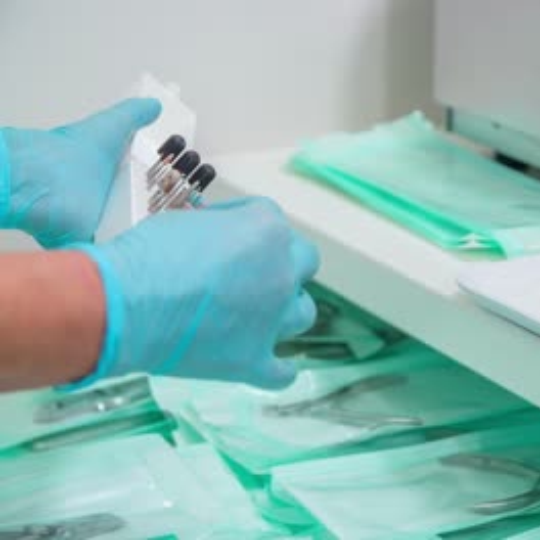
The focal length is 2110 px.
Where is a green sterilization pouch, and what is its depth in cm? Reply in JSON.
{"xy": [344, 406], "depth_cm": 137.8}
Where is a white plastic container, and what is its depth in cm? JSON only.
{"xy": [144, 158], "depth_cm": 125.9}
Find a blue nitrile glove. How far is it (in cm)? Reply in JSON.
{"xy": [205, 293], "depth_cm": 108.5}
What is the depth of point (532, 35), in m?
1.435
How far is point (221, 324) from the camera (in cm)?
109.8
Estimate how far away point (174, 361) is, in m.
1.093
